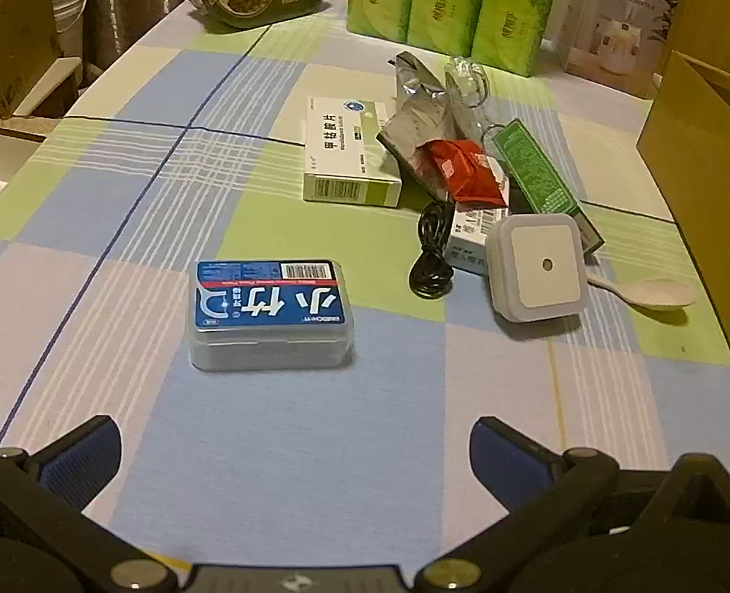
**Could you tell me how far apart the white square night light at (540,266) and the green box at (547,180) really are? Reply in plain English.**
Straight line: 88 mm.

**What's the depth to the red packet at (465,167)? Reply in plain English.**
Close to 365 mm.

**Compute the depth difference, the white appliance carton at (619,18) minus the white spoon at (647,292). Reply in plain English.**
The white appliance carton at (619,18) is farther by 227 mm.

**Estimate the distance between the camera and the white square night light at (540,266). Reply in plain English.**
The camera is 315 mm from the white square night light at (540,266).

